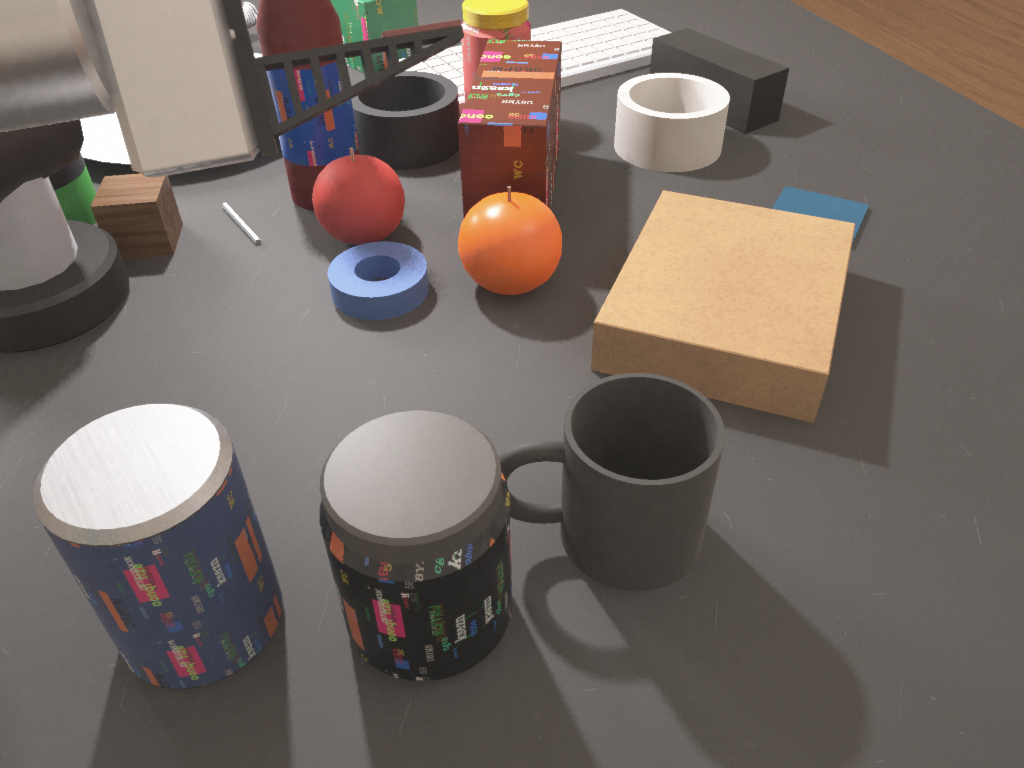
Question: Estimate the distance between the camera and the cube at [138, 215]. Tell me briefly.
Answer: 24.1 inches or so.

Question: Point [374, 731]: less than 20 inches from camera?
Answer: yes

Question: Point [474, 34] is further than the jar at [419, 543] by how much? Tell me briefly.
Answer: 15.8 inches.

